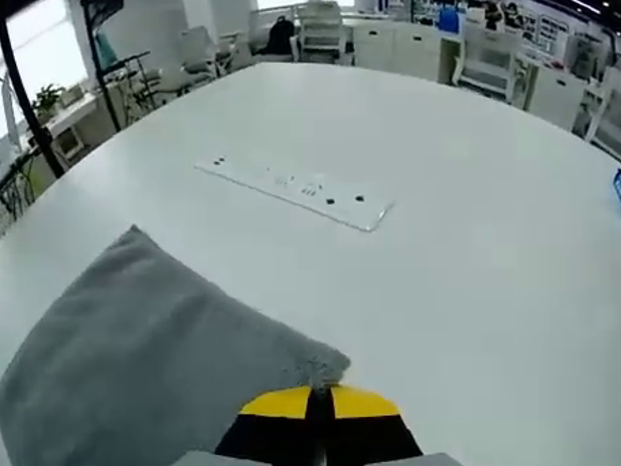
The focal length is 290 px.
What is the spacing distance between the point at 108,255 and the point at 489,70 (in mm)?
2639

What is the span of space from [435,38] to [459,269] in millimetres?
2534

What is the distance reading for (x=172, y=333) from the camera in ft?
0.676

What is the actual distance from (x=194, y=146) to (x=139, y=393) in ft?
1.405

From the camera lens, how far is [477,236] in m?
0.274

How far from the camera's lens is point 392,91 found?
1.970ft

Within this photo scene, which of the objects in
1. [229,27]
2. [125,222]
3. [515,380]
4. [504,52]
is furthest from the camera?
[229,27]

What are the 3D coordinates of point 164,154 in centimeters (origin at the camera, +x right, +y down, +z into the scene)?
(-27.6, -15.4, 48.0)

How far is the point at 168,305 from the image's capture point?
0.762 feet

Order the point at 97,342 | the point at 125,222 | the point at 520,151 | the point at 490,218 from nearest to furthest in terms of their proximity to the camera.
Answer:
the point at 97,342 → the point at 490,218 → the point at 125,222 → the point at 520,151

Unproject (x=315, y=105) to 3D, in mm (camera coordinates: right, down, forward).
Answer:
(10, -264, 552)

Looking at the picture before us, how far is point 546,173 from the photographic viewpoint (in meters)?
0.353

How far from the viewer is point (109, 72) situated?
129.6 cm

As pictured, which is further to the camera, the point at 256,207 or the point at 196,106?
the point at 196,106

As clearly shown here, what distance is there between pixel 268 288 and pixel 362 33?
283.0cm

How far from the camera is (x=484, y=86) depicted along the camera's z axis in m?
1.784

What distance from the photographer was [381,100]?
1.829ft

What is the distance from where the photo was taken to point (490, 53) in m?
1.670

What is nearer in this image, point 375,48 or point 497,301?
point 497,301

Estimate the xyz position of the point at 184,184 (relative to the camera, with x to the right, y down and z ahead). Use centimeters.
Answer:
(-18.6, -7.4, 39.2)

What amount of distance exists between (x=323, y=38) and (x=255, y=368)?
296.3 cm

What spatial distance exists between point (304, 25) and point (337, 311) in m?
3.027

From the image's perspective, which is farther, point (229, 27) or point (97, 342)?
point (229, 27)
